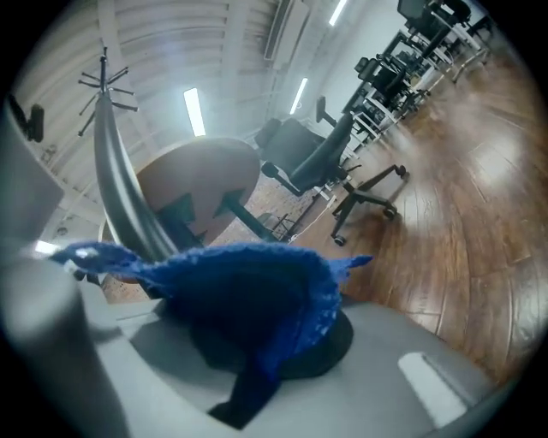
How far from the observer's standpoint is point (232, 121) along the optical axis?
2734 mm

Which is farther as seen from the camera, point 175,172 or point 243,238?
point 243,238

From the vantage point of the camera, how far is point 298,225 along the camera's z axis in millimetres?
3105

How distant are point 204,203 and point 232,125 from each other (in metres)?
3.34

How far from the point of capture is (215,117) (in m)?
2.30

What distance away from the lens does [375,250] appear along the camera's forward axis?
1.677ft

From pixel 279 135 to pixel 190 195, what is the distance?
1.07 meters

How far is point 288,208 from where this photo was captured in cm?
330.6

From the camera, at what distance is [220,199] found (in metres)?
0.68

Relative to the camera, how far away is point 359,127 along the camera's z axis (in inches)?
128.31

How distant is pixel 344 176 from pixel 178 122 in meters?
2.91

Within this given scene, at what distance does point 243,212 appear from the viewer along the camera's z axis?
810 mm

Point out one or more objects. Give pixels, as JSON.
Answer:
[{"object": "cloth", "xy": [249, 287]}, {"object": "pole", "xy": [121, 180]}]

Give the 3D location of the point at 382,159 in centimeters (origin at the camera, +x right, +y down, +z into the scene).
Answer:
(130.8, -69.9, 127.2)

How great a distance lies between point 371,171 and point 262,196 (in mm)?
2392

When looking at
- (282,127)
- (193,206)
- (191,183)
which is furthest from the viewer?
(282,127)

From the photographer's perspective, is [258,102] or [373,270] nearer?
[373,270]

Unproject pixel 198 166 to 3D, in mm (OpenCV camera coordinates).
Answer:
(-262, -165, 380)
